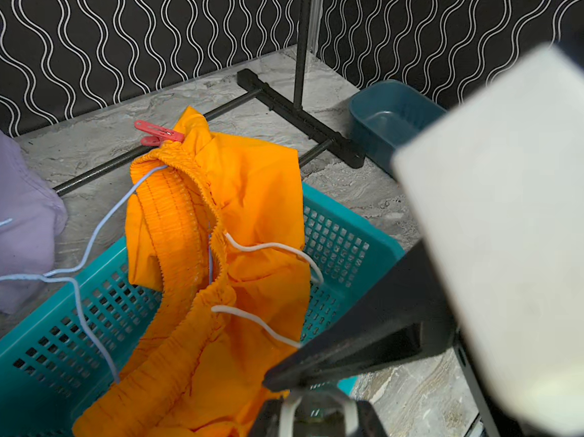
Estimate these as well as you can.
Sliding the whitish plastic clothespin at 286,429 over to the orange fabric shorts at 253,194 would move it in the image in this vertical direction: up.
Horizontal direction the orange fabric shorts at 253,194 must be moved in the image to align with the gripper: right.
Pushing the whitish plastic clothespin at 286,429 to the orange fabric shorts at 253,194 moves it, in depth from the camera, farther
